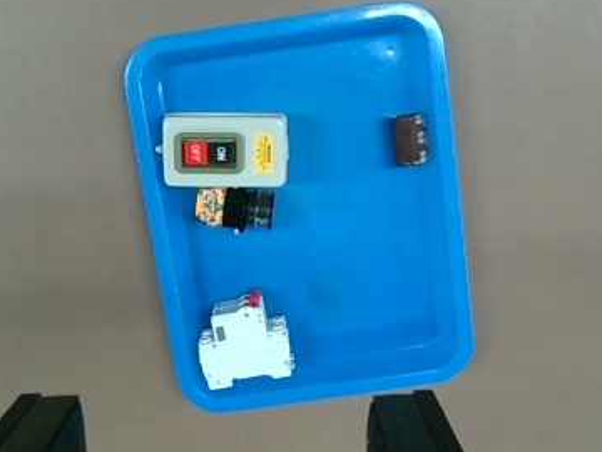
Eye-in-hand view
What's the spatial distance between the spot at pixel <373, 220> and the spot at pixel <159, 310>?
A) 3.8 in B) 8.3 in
B) 8.3 in
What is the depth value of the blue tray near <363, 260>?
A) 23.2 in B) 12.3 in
A) 23.2 in
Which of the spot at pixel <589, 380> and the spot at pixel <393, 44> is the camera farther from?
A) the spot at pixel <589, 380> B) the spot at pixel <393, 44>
A) the spot at pixel <589, 380>
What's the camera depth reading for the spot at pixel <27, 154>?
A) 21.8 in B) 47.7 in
A) 21.8 in
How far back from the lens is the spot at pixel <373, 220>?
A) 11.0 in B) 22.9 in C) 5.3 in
B) 22.9 in
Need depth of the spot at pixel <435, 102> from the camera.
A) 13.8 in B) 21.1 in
B) 21.1 in
